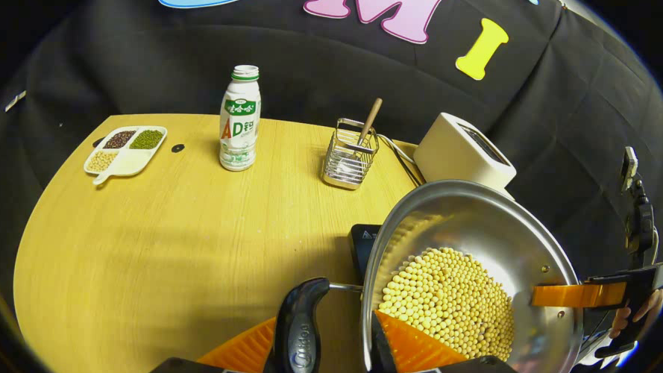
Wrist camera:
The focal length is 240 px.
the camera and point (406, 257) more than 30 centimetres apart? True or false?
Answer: false
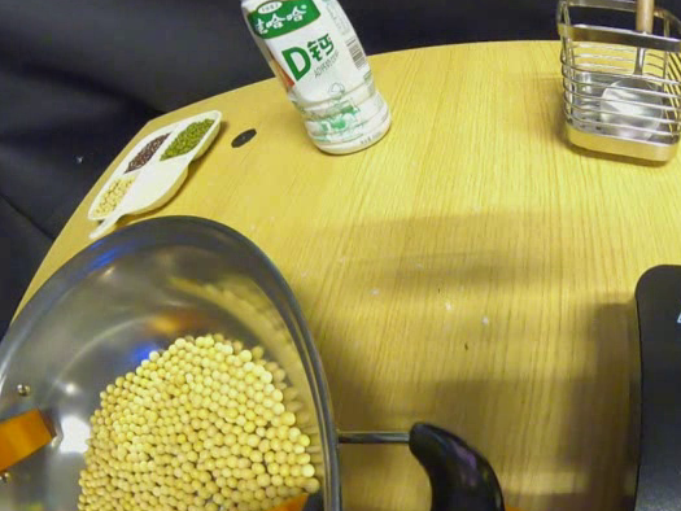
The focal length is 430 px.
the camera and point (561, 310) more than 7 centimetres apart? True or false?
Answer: true
